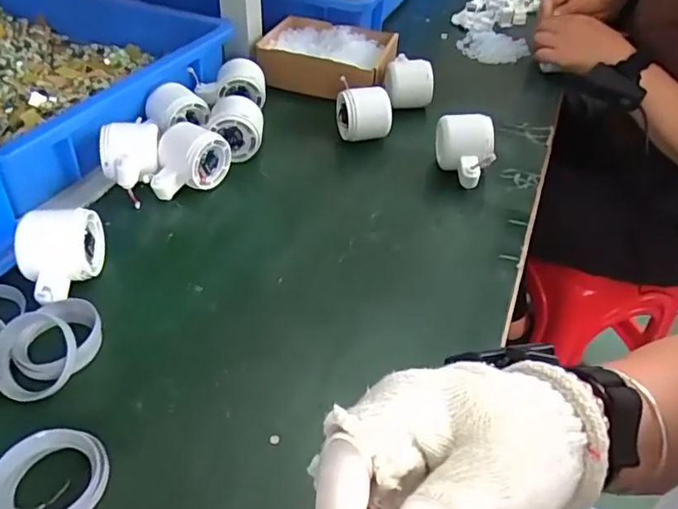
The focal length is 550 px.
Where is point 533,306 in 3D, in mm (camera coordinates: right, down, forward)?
(383, 102, 1083)

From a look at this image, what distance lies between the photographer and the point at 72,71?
707 mm

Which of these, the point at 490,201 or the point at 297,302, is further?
the point at 490,201

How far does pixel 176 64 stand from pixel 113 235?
0.238 m

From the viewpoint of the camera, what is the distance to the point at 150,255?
0.504 metres

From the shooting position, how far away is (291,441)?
14.56 inches

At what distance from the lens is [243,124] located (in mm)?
582

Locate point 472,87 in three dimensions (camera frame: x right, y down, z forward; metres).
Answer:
(0.221, -0.276, 0.892)

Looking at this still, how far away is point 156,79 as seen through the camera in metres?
0.618

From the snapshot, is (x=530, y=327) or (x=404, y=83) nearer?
(x=404, y=83)

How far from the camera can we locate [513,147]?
70.3cm

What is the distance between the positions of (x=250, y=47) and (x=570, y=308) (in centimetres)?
73.6

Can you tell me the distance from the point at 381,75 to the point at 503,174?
0.217 meters

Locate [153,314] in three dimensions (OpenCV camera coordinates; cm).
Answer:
(-15.1, 4.9, 45.1)

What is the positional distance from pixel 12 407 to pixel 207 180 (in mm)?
275

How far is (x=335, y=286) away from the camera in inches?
19.24

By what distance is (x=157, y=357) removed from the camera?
1.370ft

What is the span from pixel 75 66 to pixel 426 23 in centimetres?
64.1

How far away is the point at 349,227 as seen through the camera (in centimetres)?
54.2

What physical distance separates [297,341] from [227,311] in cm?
6.5

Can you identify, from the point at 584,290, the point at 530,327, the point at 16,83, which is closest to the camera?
the point at 16,83

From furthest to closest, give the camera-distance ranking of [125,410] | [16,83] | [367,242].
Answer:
1. [16,83]
2. [367,242]
3. [125,410]

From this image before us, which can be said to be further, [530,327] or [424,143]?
[530,327]
